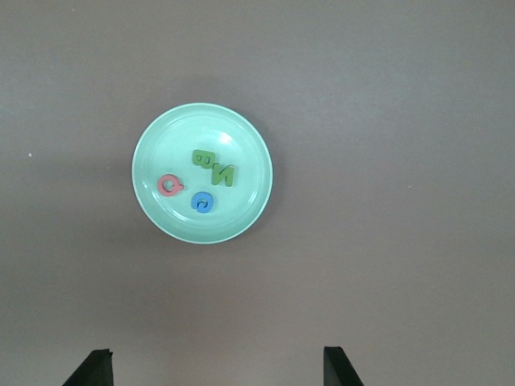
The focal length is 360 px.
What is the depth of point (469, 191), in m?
0.52
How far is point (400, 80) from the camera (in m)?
0.48
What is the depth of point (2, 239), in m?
0.57
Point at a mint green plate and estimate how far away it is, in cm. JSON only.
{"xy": [201, 148], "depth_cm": 51.5}
